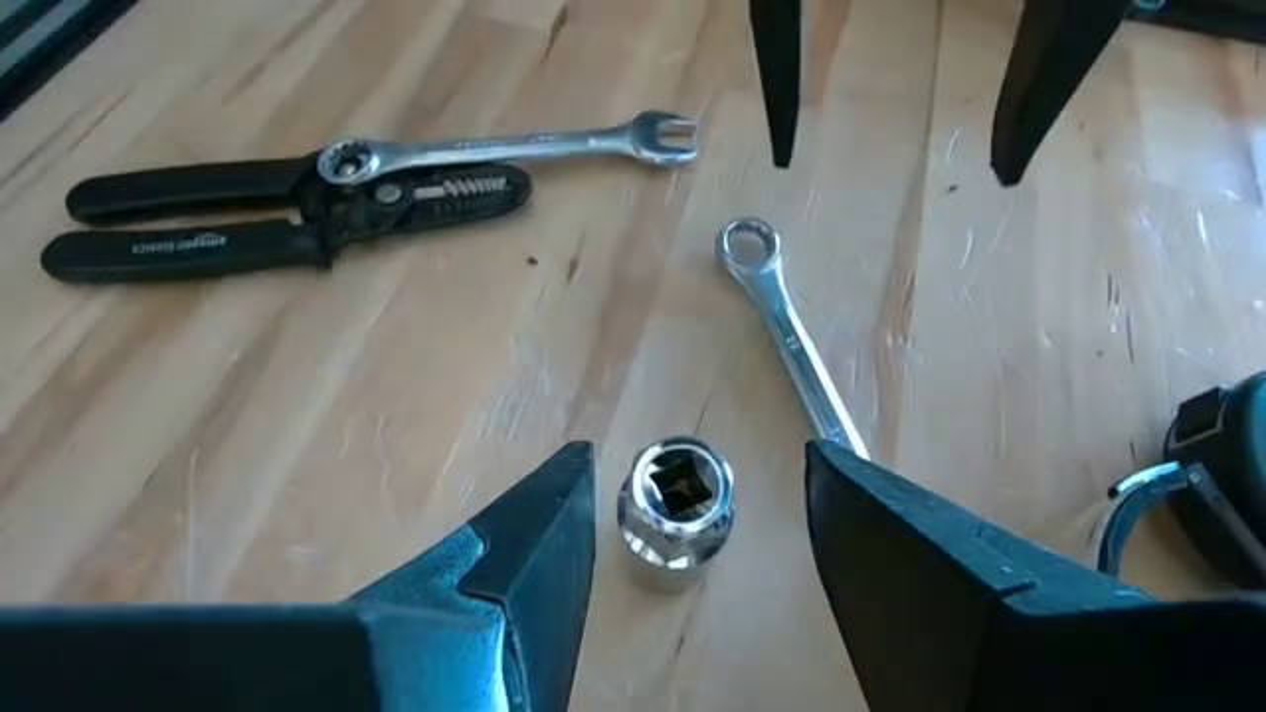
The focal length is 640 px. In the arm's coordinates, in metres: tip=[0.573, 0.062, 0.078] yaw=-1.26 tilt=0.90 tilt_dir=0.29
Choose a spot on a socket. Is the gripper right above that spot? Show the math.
Socket: at (677, 507)
Spot straight below the gripper: (694, 515)
Offset right in the picture ≈ -0.004 m
Offset up in the picture ≈ 0.002 m
Picture right, in the arm's axes = (cos(yaw), sin(yaw)) = (cos(-1.26), sin(-1.26)) = (0.306, -0.952)
Picture up, in the arm's axes = (-sin(yaw), cos(yaw)) = (0.952, 0.306)
Move = offset right · picture right + offset up · picture up = -0.004 · (0.306, -0.952) + 0.002 · (0.952, 0.306) = (0.001, 0.004) m
Goal = tip + move = (0.573, 0.062) + (0.001, 0.004) = (0.574, 0.066) m
Length of the move = √(0.001² + 0.004²) = 0.004 m
Lined up (within 0.02 m)? 0.004 < 0.02, so yes
